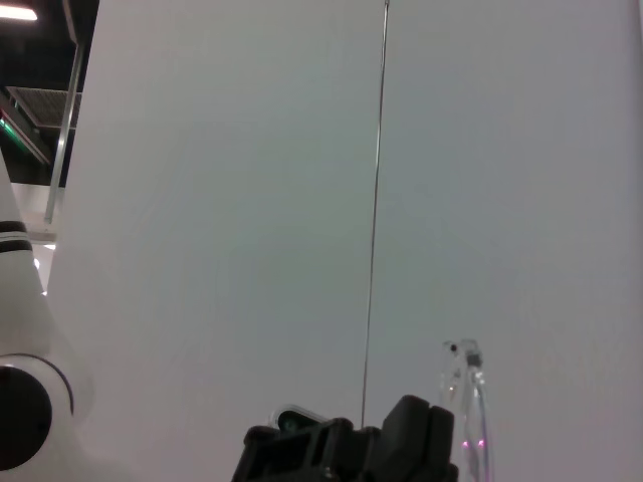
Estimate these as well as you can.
### how far away is the surface at (486, 47) from the surface at (239, 371)
50.2 cm.

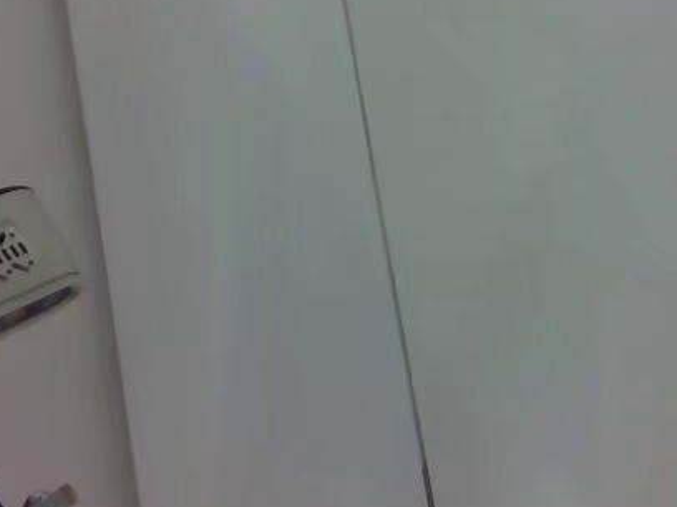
### how far away is the surface at (571, 48) from the pale wall panel seen at (546, 202)
8.0 cm.

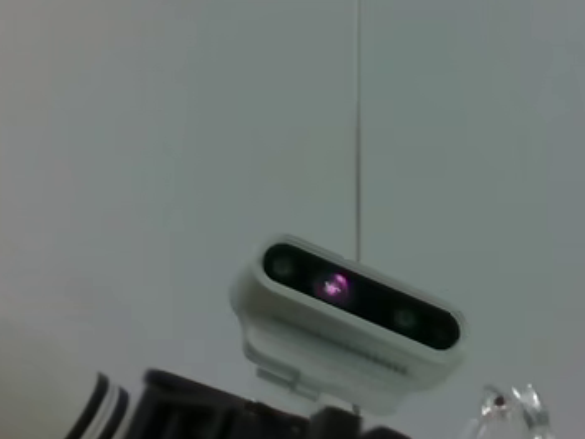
### how far away is the surface at (172, 128) from the surface at (562, 434)
37.7 cm.

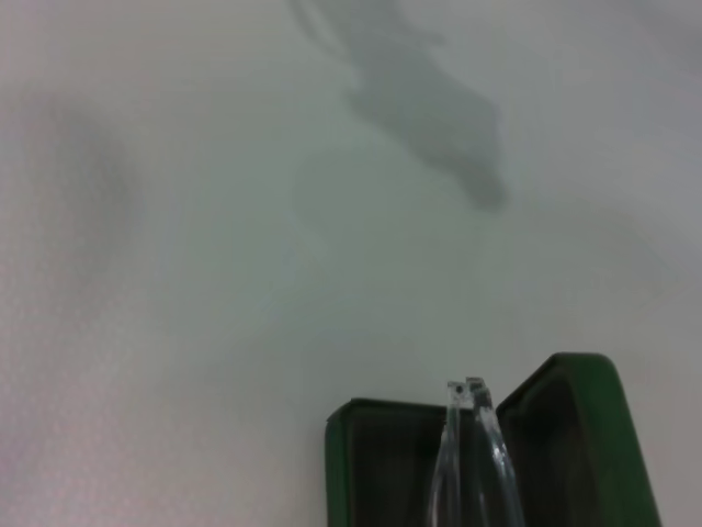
### how far away is the surface at (125, 266) from the surface at (10, 114)
6.7 cm.

